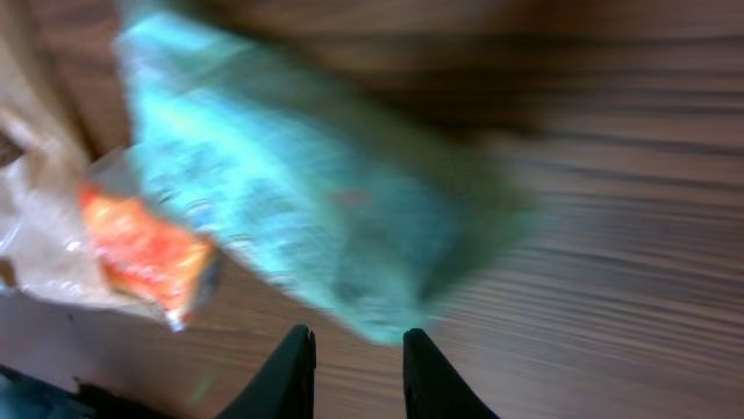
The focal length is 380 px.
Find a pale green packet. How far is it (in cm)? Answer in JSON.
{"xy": [360, 210], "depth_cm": 10.8}
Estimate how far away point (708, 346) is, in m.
0.12
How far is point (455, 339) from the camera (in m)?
0.16
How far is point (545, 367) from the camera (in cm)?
15.0
